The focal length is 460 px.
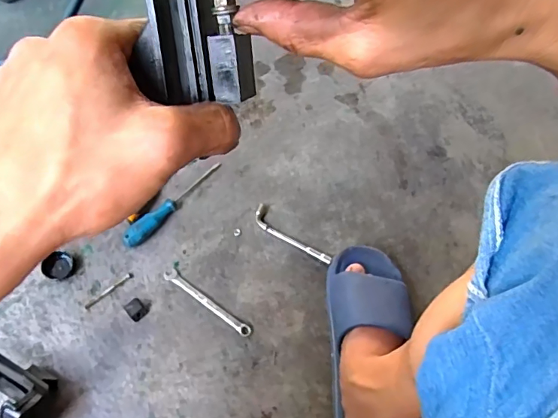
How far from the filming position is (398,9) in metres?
0.16

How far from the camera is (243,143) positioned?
30.77 inches

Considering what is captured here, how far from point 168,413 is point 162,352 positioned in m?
0.08

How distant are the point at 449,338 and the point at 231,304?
421 mm

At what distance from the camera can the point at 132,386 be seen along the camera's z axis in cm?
62.9

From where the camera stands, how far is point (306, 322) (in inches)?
26.56

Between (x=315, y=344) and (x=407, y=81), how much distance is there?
521 mm

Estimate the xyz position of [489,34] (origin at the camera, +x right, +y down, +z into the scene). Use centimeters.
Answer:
(8.0, -6.6, 17.4)

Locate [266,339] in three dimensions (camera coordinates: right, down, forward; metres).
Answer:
(-0.018, 0.188, 0.661)

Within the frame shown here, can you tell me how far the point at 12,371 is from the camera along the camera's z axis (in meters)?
0.59

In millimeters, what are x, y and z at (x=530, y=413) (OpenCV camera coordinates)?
(140, 114, 256)

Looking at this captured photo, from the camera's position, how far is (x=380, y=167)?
2.567 feet

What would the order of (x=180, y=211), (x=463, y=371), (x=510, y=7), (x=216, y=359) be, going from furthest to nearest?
(x=180, y=211), (x=216, y=359), (x=463, y=371), (x=510, y=7)

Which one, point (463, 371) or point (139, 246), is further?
point (139, 246)

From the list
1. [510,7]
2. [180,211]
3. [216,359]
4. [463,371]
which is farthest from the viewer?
[180,211]

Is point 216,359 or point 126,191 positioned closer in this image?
point 126,191

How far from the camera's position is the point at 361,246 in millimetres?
700

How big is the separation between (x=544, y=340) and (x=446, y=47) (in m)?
0.18

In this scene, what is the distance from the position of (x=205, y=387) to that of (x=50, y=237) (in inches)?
20.18

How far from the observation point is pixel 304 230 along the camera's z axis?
2.404ft

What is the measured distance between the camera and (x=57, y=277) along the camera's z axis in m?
0.68

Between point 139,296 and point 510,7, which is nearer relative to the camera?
point 510,7

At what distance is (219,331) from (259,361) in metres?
0.07
